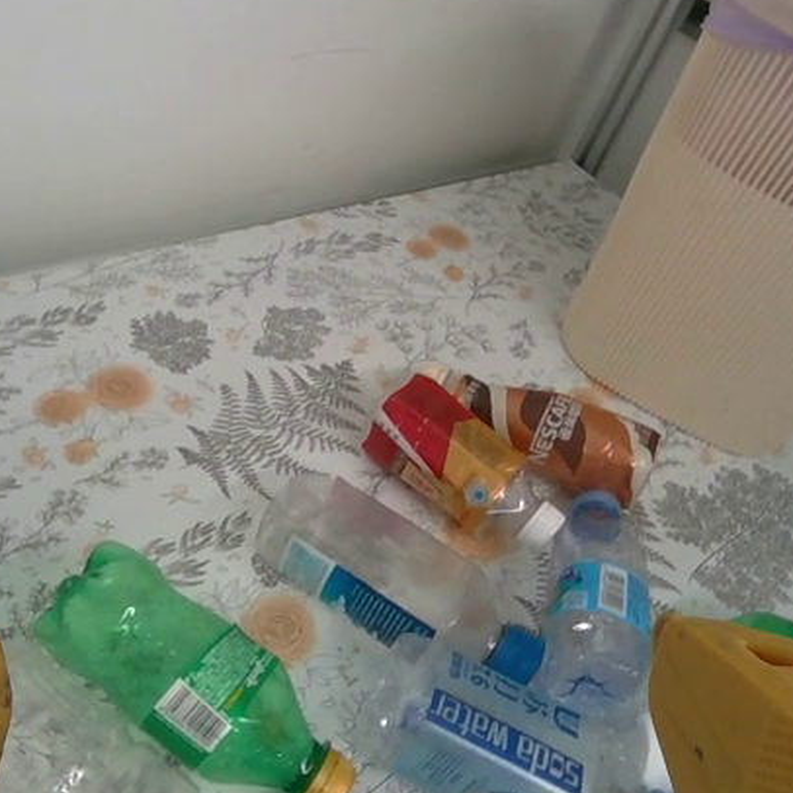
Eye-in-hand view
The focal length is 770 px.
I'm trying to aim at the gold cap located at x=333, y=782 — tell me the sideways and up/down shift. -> That's 0.5 cm to the right and 23.9 cm down.
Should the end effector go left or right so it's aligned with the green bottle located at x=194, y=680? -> Left!
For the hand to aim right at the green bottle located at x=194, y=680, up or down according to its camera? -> Down.
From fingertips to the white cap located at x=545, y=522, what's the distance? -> roughly 39.5 cm
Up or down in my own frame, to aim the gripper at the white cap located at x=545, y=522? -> In the gripper's frame, the vertical direction toward the white cap located at x=545, y=522 is down.
